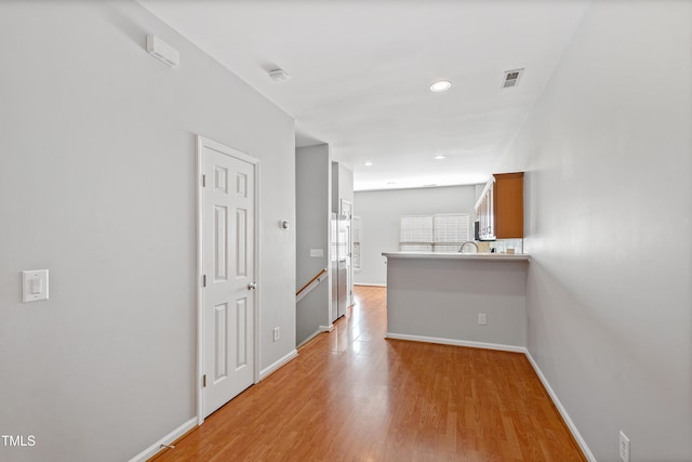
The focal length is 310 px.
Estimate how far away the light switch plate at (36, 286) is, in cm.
142.8
